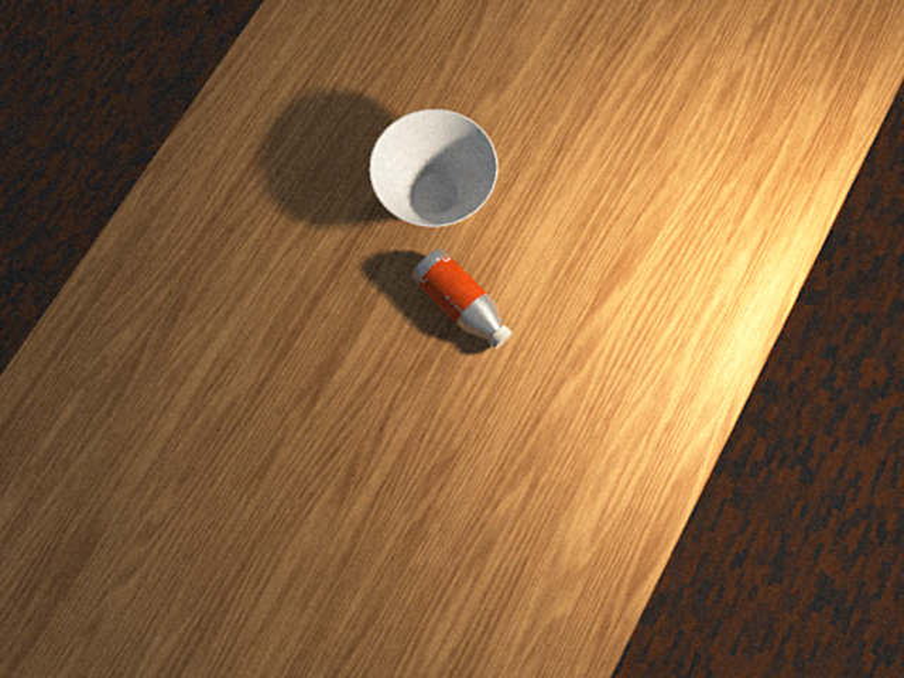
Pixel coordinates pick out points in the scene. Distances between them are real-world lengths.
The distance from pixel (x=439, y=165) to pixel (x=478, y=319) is 23.9 cm.
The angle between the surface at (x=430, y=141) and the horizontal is 58 degrees.
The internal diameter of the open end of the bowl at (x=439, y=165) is 16.1 cm.
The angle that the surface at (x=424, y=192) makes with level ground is 0 degrees.
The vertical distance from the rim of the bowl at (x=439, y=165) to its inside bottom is 8.2 cm.
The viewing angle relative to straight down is 15 degrees.
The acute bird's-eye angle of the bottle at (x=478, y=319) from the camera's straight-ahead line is 41 degrees.
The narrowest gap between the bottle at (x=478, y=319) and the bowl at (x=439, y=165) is 3.2 cm.
